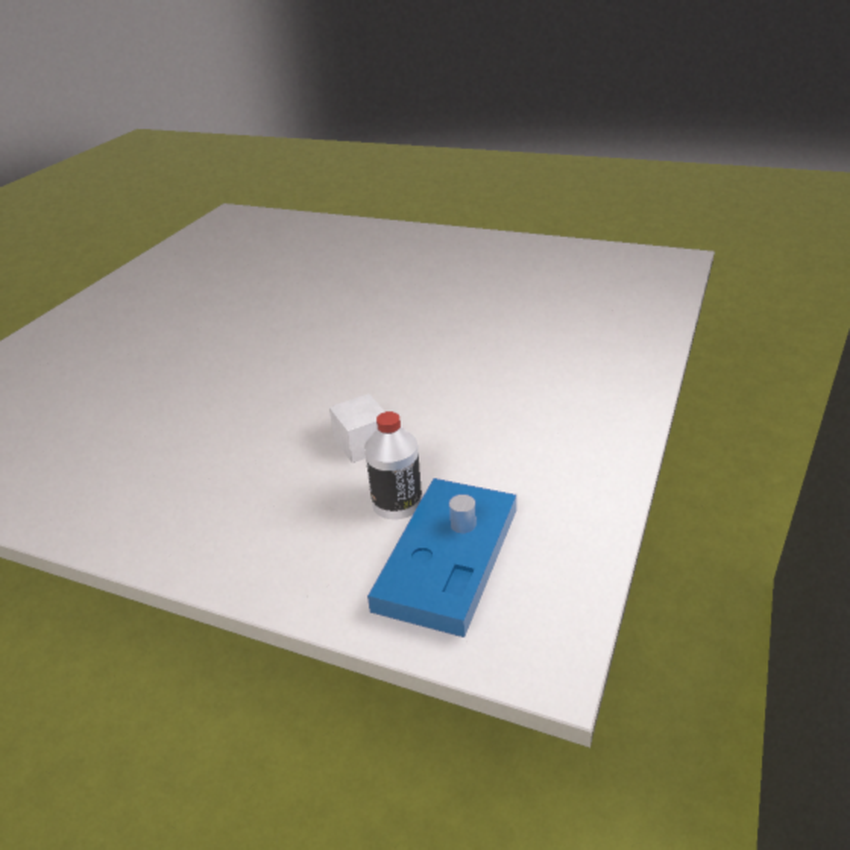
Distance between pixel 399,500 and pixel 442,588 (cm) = 15.8
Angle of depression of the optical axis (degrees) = 36
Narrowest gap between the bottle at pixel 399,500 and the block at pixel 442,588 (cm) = 0.8
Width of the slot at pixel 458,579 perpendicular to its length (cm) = 2.4
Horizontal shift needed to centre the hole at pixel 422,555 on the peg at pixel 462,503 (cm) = 7.2
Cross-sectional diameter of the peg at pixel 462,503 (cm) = 3.1
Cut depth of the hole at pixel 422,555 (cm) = 0.5
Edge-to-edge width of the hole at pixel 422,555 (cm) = 2.6
